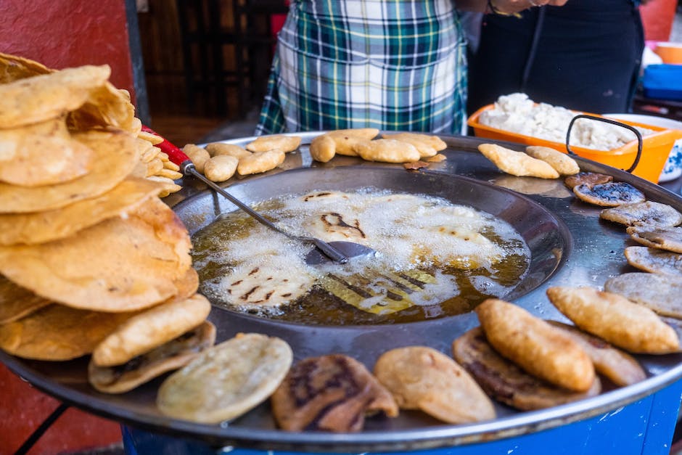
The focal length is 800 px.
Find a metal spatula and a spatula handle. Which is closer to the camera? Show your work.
Metal spatula: pixel (319, 244), depth: about 94.7 cm
Spatula handle: pixel (170, 150), depth: about 105.1 cm
Comparison: 94.7 < 105.1
Answer: metal spatula
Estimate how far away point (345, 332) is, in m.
0.741
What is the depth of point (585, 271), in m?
0.835
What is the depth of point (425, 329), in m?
0.744
